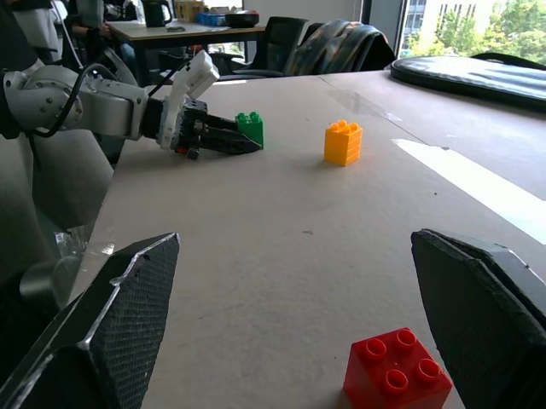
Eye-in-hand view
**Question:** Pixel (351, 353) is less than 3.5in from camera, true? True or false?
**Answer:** False.

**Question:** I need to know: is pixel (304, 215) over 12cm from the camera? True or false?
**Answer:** True.

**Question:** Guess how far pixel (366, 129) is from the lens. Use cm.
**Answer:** Approx. 46.4cm.

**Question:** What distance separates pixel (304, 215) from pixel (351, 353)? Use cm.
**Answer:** Approx. 15.7cm.

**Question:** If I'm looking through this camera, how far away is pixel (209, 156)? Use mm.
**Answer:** Approx. 410mm.

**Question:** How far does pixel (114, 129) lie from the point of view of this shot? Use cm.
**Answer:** Approx. 37.1cm.

